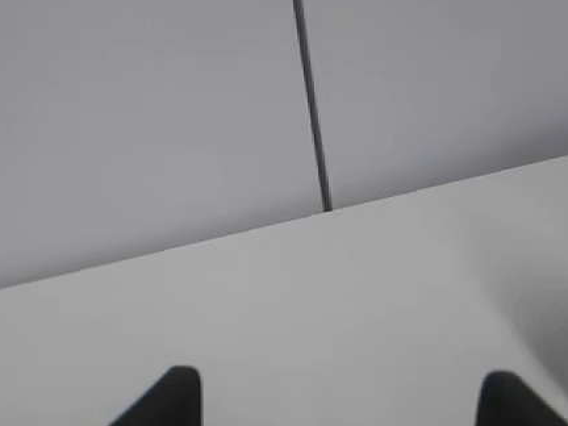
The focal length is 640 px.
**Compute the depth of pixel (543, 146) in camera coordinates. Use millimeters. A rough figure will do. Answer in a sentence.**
It's 544mm away.

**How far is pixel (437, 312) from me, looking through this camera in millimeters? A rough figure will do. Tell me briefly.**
Looks like 376mm.

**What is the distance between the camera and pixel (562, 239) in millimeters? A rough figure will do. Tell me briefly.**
Maybe 420mm.

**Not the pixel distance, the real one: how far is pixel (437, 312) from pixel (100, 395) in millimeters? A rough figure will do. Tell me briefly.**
Somewhere around 196mm.

